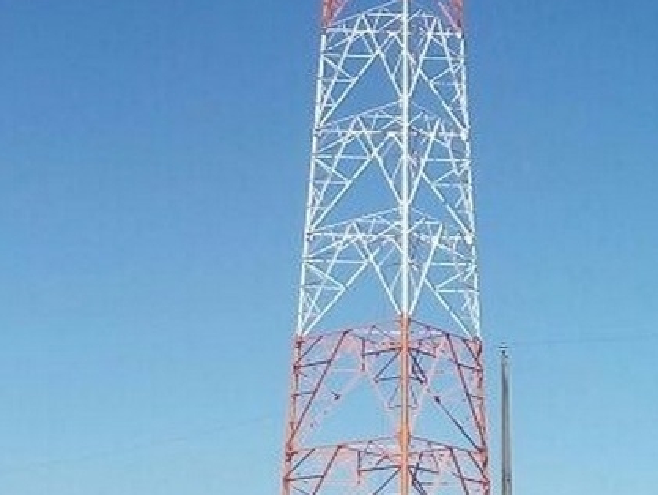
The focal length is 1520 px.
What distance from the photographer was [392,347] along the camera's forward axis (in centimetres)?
4309

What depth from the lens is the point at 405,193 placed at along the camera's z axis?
143 feet

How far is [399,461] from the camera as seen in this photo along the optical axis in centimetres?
4252

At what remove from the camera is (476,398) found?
44.1 meters

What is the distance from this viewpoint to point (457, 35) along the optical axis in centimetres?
4637

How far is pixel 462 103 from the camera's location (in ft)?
151

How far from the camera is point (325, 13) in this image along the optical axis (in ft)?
154
